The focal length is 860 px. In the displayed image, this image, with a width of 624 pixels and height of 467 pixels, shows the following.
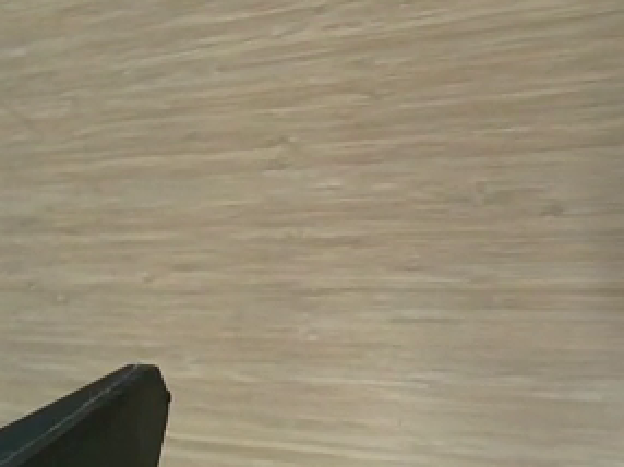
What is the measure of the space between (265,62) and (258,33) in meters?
0.01

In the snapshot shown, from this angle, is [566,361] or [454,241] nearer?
[566,361]

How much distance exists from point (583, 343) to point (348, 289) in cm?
11.8

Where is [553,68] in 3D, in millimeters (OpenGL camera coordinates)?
(103, 71, -360)

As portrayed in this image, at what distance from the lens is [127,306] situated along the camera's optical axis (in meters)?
0.49

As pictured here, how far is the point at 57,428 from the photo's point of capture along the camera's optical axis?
11.1 centimetres

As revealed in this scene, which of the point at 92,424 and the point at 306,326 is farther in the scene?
the point at 306,326

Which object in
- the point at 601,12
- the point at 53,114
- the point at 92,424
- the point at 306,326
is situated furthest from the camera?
the point at 53,114

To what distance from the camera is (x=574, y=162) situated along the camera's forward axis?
13.99 inches

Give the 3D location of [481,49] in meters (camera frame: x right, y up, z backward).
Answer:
(0.076, 0.082, -0.378)

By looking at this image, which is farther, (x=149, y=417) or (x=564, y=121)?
(x=564, y=121)

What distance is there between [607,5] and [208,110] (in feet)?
0.69

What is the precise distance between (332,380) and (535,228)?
0.13m

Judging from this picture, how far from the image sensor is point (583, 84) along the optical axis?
353 millimetres

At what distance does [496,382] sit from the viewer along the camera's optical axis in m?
0.38

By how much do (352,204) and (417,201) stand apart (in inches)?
1.36

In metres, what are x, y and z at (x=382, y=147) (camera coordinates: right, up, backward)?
(0.034, 0.040, -0.404)

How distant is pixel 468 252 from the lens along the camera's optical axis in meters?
0.38

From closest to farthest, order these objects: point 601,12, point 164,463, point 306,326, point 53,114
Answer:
point 601,12, point 306,326, point 164,463, point 53,114

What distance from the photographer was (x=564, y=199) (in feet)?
1.17

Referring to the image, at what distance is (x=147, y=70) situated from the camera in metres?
0.48

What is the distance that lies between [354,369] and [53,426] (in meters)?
0.31

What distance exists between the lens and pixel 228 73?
452 millimetres
